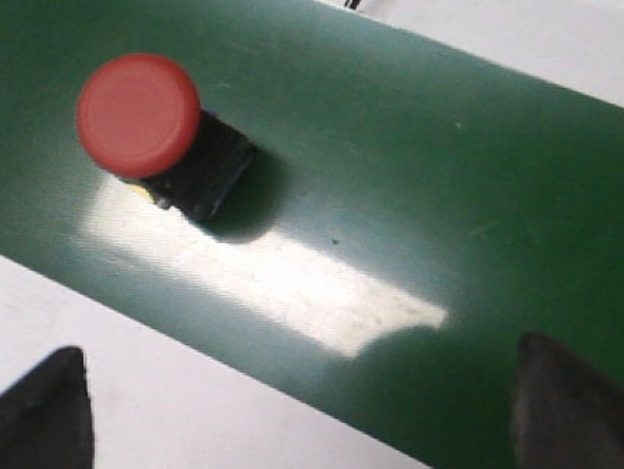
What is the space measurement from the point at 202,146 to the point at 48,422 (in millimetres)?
143

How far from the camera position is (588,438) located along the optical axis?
9.1cm

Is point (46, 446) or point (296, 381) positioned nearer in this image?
point (46, 446)

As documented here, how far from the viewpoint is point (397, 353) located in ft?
0.85

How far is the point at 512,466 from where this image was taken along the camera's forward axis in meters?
0.25

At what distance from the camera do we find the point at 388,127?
270 mm

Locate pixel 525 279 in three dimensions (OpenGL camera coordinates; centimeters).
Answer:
(7.6, -1.6, -25.7)

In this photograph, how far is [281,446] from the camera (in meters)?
0.33

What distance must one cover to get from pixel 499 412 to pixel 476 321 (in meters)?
0.03

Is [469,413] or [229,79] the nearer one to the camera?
[469,413]

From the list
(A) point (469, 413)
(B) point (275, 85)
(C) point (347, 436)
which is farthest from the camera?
(C) point (347, 436)

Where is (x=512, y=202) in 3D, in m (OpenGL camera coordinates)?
(0.073, 0.012, -0.261)

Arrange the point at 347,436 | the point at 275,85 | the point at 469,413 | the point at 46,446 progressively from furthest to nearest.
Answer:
the point at 347,436 > the point at 275,85 > the point at 469,413 > the point at 46,446

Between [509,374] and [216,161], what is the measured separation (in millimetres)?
126

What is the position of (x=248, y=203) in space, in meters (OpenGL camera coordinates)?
(-0.025, 0.012, -0.273)

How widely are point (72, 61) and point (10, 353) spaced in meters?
0.15

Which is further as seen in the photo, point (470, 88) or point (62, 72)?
point (62, 72)

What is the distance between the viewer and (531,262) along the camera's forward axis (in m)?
0.26

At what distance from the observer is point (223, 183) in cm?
24.9

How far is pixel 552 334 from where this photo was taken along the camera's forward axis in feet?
0.83

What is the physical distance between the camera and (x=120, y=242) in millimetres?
278

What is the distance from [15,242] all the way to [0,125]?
0.164ft

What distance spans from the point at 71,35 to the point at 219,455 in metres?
0.20
